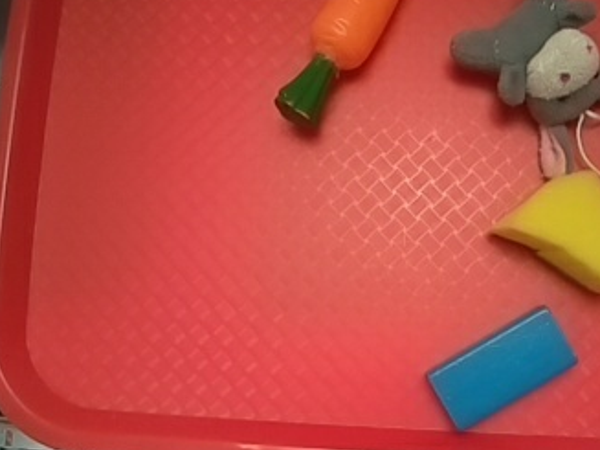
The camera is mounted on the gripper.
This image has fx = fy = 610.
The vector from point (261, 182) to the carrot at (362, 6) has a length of 92 millimetres.
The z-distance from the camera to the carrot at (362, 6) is 281 millimetres.
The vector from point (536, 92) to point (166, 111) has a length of 175 millimetres.
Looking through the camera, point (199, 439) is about 265 millimetres away.
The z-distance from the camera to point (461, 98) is 289 millimetres.
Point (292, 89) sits 274 millimetres from the camera.
